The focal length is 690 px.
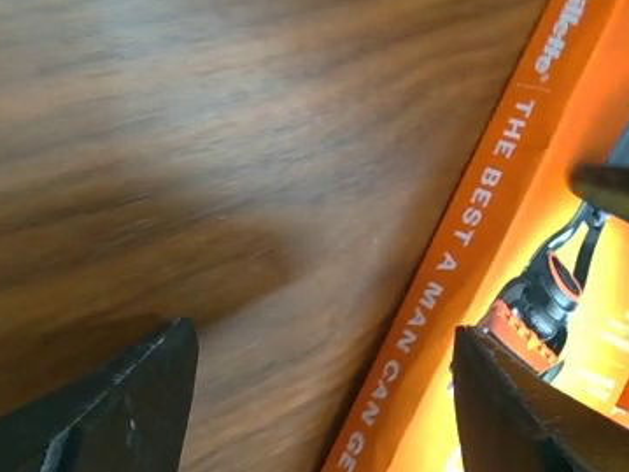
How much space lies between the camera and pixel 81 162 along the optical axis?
134 millimetres

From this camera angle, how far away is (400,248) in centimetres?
18.8

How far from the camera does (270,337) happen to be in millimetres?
174

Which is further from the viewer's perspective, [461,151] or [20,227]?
[461,151]

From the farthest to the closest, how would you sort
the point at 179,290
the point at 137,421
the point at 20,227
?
the point at 179,290
the point at 20,227
the point at 137,421

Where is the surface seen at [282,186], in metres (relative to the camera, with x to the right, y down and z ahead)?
(-0.007, -0.011, 0.160)

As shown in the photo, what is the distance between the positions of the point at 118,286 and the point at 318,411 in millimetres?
72

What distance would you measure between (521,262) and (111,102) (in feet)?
0.366

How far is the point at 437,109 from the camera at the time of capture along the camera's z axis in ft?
0.584

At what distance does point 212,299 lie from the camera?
0.160 m

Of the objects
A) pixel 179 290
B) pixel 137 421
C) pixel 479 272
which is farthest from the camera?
pixel 479 272

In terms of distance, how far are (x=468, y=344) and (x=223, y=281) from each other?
0.196 ft

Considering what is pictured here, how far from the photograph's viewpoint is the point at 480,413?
116 millimetres

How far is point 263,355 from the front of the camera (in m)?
0.174

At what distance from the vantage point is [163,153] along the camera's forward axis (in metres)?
0.142

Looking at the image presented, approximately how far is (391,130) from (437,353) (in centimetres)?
5.9

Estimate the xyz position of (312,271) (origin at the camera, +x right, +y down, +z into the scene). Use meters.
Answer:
(0.000, 0.009, 0.174)

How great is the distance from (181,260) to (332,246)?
0.040m

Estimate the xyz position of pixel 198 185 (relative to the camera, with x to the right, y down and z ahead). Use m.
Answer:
(-0.025, -0.011, 0.149)

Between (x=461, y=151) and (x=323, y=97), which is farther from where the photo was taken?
(x=461, y=151)

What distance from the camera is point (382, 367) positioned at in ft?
0.620

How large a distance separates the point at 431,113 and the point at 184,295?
7.8 cm

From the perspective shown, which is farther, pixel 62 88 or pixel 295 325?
pixel 295 325
